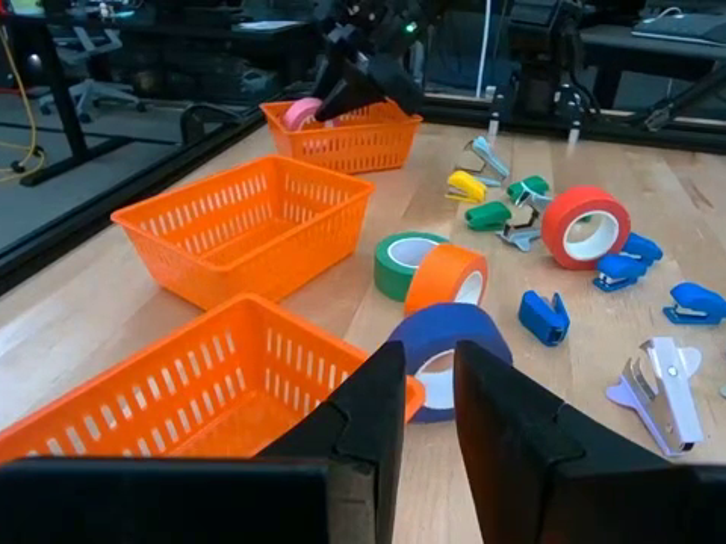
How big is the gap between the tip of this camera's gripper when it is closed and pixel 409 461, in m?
0.147

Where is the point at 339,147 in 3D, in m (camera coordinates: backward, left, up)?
(-0.507, 0.024, 0.128)

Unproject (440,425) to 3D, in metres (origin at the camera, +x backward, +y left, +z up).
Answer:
(-0.255, -0.041, -0.081)

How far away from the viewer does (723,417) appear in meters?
0.258

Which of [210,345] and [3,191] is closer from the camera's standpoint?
[210,345]

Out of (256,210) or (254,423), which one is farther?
(256,210)

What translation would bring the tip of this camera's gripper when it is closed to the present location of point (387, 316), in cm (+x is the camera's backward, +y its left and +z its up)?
(-22.2, -0.3, -1.0)

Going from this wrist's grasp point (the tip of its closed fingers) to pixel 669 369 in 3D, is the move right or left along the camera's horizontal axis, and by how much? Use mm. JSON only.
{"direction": "right", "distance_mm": 141}

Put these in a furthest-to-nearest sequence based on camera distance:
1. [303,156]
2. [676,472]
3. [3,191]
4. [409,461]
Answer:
1. [3,191]
2. [303,156]
3. [409,461]
4. [676,472]

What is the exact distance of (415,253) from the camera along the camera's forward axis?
35.9cm

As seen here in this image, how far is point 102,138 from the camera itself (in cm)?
313.5

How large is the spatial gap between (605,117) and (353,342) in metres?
0.570

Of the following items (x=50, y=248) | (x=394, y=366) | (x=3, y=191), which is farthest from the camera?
(x=3, y=191)

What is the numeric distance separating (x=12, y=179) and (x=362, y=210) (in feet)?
9.479

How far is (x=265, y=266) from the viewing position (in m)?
0.306

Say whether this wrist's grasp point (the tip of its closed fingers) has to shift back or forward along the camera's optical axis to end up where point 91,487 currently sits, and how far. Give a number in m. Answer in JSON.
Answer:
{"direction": "back", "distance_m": 0.073}

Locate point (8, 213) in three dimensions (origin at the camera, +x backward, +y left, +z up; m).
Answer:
(-2.258, 1.603, 0.263)

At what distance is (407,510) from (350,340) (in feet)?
0.383

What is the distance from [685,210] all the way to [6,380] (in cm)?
57.2

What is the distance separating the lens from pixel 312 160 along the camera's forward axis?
50.4 cm

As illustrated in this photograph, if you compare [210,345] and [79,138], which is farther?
[79,138]

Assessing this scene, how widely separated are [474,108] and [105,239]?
21.03 inches

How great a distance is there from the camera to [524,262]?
1.286 feet

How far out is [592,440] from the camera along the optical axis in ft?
0.202

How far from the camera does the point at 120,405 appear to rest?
21.1cm

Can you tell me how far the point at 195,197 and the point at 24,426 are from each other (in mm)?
221

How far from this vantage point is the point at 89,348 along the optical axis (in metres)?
0.301
